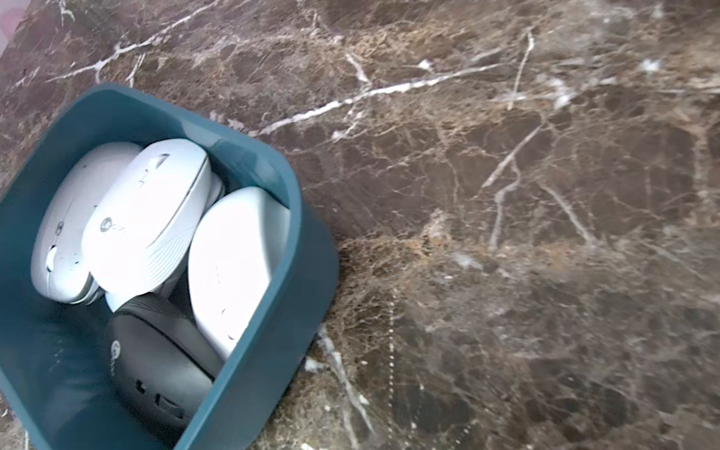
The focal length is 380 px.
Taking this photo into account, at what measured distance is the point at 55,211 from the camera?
10.65 inches

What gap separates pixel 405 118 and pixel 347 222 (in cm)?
7.3

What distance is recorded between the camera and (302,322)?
18.6 centimetres

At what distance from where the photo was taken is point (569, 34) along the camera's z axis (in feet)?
0.73

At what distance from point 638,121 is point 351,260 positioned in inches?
6.40

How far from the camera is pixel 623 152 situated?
0.18 meters

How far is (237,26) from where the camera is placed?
0.37 meters

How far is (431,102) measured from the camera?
0.24 meters

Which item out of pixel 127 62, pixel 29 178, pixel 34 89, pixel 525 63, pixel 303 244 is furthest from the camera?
pixel 34 89

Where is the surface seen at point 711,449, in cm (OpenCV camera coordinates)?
(13.1, 7.8, 12.9)

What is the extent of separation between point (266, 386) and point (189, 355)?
4.7cm

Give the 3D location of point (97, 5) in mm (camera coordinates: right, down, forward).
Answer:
(-325, -251, 514)

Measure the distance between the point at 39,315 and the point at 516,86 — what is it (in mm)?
339

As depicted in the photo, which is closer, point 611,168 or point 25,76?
point 611,168

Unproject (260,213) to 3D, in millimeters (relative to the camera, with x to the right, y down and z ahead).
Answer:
(-54, -5, 214)

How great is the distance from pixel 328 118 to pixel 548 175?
0.496 ft

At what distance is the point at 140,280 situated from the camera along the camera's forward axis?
22.4 cm

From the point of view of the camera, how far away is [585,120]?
0.20m

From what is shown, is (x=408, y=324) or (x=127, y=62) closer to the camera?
(x=408, y=324)

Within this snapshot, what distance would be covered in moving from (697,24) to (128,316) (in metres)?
0.33

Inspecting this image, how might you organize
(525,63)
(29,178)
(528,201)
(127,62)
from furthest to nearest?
(127,62)
(29,178)
(525,63)
(528,201)

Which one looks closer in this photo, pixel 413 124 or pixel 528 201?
pixel 528 201

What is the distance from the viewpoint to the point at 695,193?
164mm
